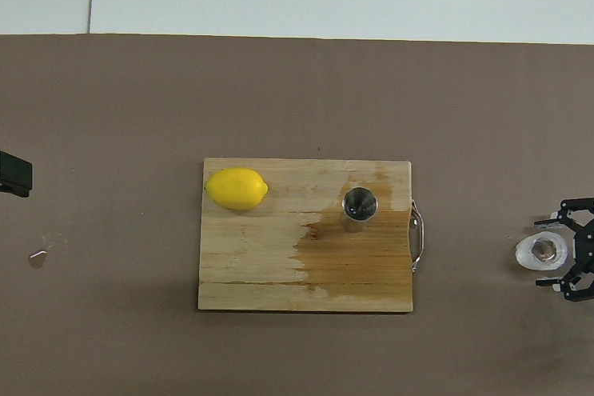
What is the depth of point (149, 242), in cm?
88.4
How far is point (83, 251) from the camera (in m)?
0.88
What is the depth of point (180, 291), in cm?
86.6
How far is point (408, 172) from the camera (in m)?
0.89
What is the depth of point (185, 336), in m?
0.86
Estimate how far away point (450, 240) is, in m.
0.89
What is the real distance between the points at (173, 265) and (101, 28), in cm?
42.6
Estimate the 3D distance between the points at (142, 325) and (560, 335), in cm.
65.6
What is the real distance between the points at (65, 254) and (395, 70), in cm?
62.1
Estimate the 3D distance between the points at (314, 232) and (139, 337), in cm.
32.0
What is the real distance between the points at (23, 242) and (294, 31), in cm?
56.2
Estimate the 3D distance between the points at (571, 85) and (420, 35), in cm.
26.8
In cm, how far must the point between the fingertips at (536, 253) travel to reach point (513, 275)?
5.0
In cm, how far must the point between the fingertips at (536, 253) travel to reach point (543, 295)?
7.0
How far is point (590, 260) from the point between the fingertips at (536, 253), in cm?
8.9
